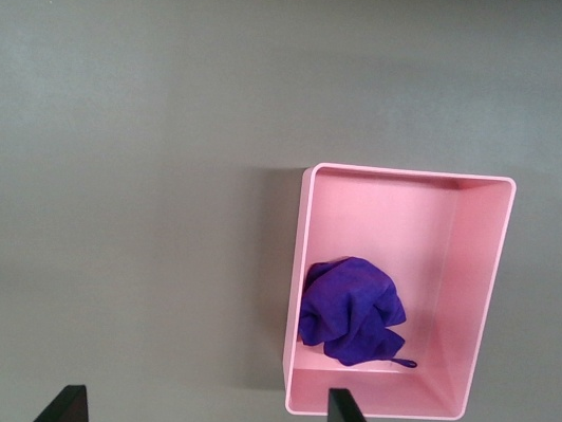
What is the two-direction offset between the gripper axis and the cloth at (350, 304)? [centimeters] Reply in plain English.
Move 15.9 cm to the right and 5.6 cm down.
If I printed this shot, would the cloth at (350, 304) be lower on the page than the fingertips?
No.
